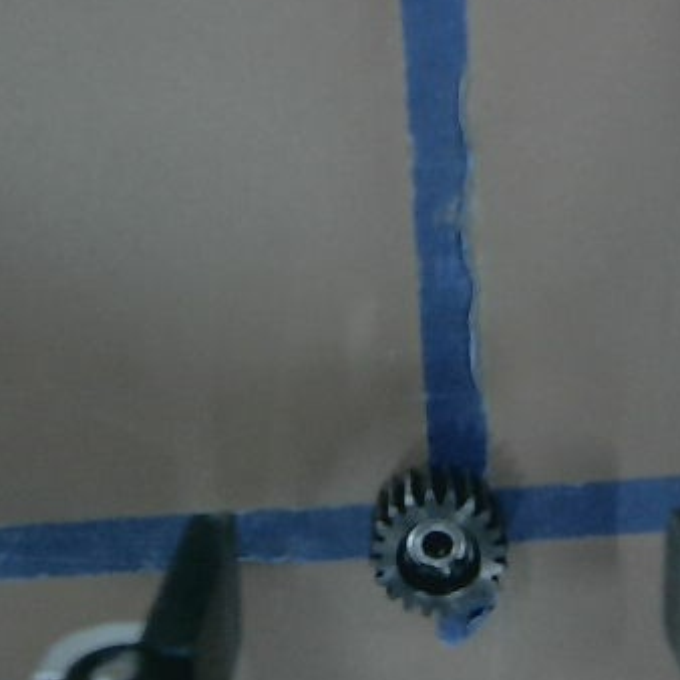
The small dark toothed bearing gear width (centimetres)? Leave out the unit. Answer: 2.2
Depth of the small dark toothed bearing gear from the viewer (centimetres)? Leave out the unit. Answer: 15.2
